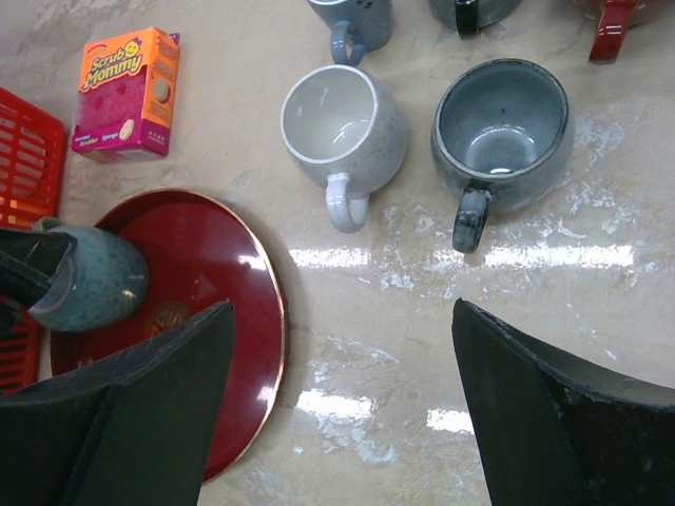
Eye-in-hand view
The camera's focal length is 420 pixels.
In the camera view, which side of the grey cup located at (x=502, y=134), right or left, faces away from the gripper?

right

Which half of the picture would contain the grey cup, left or right, after a flip that keeps the top and bottom edges where they are?

left

Taking image rows numbered from the top, is the row of the grey cup minus the row of the grey-blue mug located at (x=362, y=23) positive or negative?

positive

Does moving the dark mug located at (x=467, y=16) a short way to the right in the image take it farther from the grey-blue mug located at (x=362, y=23)?

yes

In Hebrew reading order, which of the grey-blue mug located at (x=362, y=23) or the dark mug located at (x=467, y=16) would be read last?

the grey-blue mug

